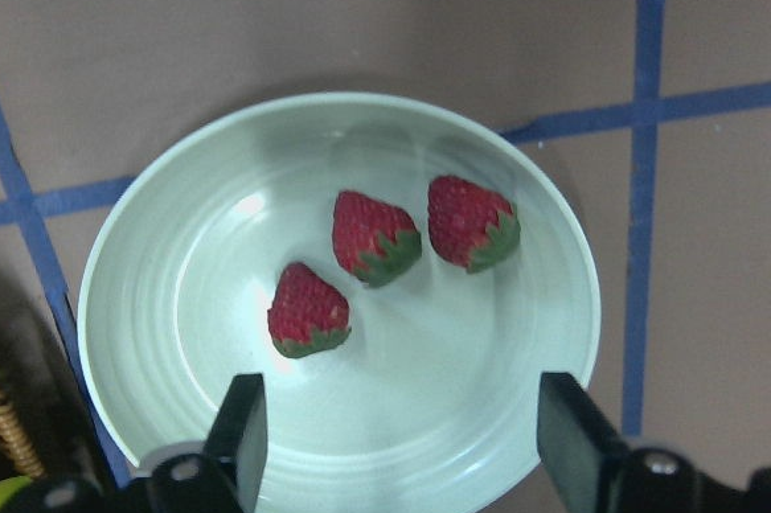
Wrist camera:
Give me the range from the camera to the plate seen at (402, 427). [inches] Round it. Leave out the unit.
11
